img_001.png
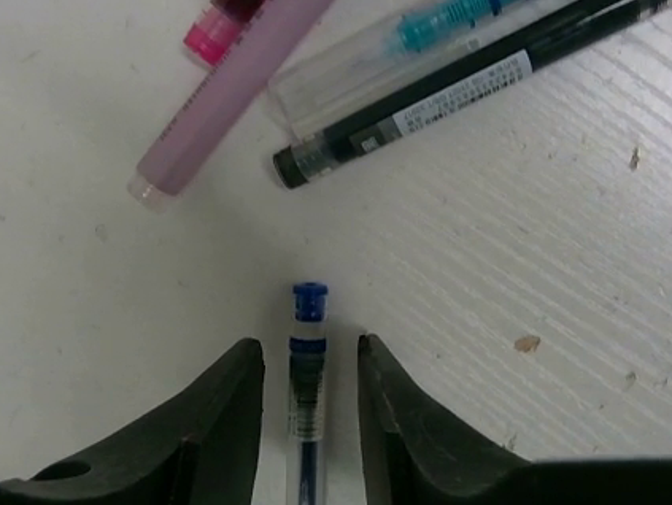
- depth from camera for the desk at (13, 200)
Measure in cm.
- Roughly 15.8 centimetres.
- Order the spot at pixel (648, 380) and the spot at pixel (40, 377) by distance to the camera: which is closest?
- The spot at pixel (648, 380).
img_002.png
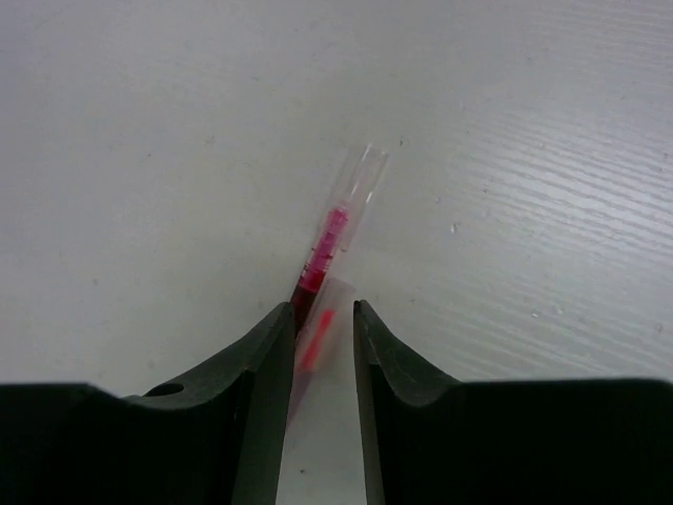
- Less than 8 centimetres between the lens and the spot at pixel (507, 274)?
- No.
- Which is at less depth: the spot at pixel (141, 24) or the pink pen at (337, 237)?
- The pink pen at (337, 237).
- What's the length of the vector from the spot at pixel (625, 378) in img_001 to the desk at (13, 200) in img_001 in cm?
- Roughly 15.3 centimetres.
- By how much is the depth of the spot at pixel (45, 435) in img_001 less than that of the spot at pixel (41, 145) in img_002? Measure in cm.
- 4.7 centimetres.
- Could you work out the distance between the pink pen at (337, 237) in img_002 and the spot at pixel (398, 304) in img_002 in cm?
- Roughly 3.7 centimetres.
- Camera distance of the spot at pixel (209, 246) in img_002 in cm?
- Roughly 18.9 centimetres.
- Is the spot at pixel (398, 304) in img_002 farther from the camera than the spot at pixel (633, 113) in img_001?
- Yes.
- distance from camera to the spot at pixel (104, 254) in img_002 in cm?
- Roughly 20.2 centimetres.
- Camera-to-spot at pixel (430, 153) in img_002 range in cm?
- Roughly 16.8 centimetres.
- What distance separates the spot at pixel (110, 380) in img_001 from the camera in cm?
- Roughly 16.1 centimetres.
